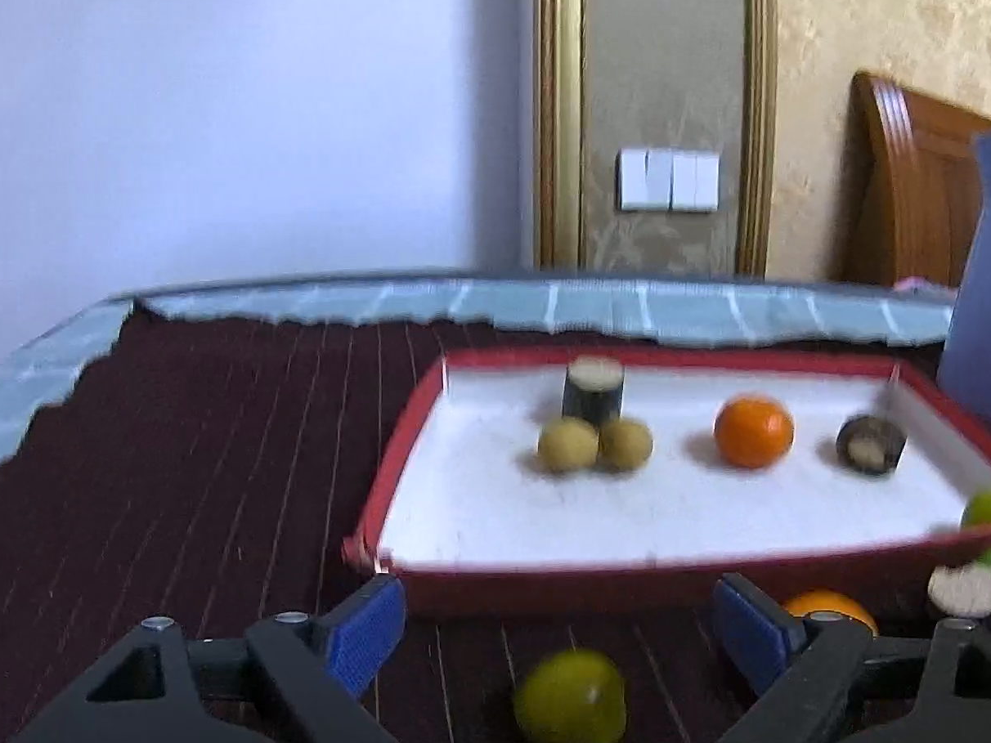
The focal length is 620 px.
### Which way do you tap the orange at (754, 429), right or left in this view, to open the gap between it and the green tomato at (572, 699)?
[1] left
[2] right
[2] right

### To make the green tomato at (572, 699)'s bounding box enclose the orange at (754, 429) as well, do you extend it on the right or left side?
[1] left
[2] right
[2] right

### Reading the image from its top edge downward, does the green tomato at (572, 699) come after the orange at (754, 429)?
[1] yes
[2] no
[1] yes

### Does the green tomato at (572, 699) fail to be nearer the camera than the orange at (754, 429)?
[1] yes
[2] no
[2] no

